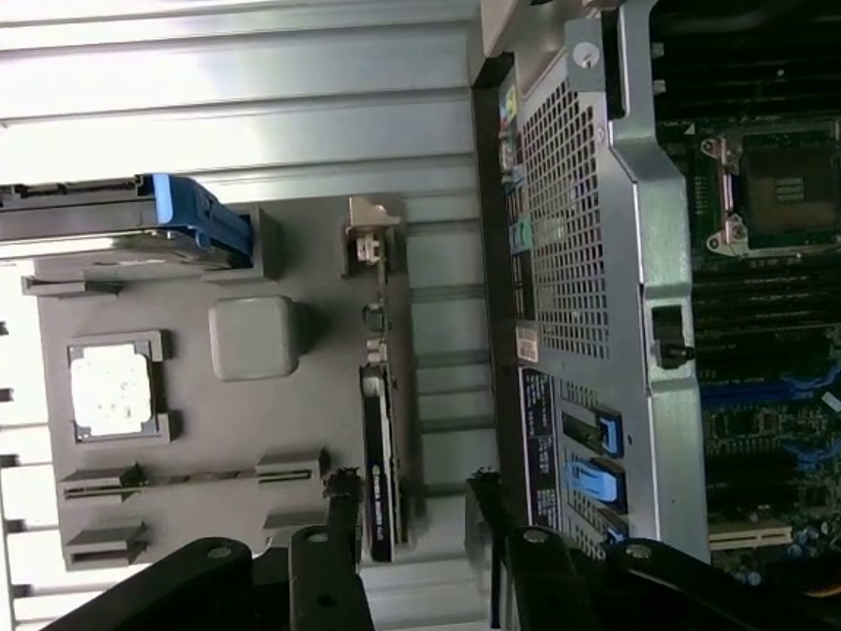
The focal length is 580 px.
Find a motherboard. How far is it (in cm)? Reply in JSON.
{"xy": [765, 182], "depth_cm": 33.1}
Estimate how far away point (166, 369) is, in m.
0.340
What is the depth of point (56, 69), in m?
0.343
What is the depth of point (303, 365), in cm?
34.3
